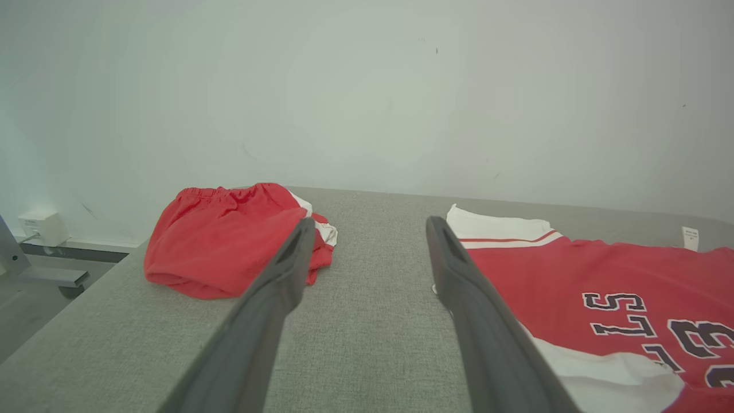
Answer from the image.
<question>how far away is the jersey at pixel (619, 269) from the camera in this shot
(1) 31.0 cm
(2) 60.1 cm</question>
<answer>1</answer>
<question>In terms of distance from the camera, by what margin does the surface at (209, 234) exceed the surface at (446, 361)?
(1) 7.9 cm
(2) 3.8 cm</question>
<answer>1</answer>
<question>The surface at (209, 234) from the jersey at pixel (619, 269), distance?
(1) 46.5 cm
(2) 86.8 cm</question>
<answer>1</answer>
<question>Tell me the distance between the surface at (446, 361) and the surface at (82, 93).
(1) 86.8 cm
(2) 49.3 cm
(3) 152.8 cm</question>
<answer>1</answer>
